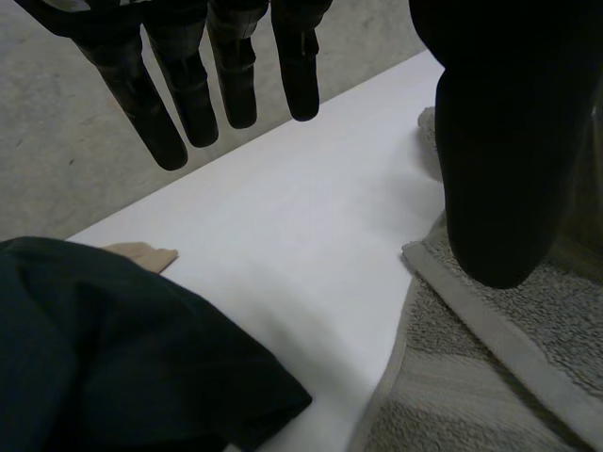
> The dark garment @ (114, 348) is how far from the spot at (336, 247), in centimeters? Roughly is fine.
Approximately 19 centimeters.
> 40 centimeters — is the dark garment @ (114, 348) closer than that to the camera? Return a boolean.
true
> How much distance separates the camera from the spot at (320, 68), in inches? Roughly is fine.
Its depth is about 29 inches.
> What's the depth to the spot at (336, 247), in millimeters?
Estimated at 327 millimeters.
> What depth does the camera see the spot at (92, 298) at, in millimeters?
The depth is 225 millimeters.
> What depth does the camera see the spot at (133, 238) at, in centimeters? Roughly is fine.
About 49 centimeters from the camera.
